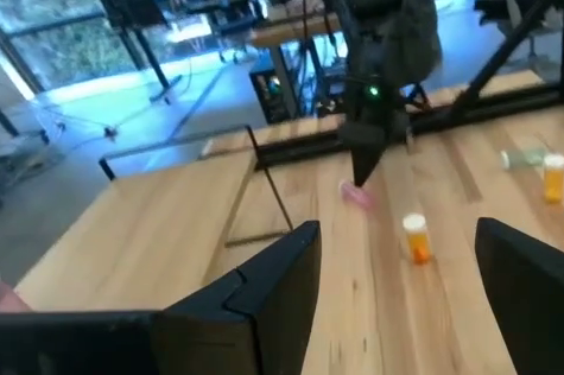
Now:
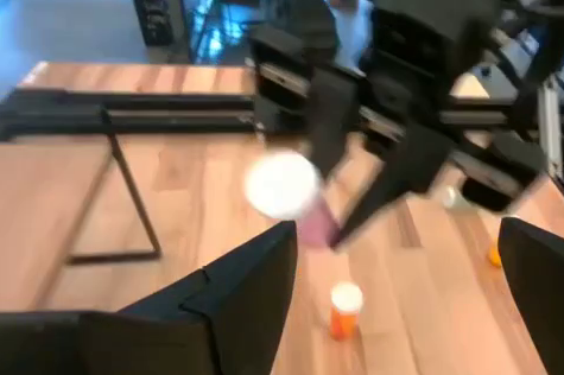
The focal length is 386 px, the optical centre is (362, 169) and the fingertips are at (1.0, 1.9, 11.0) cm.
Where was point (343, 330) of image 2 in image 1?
[422, 257]
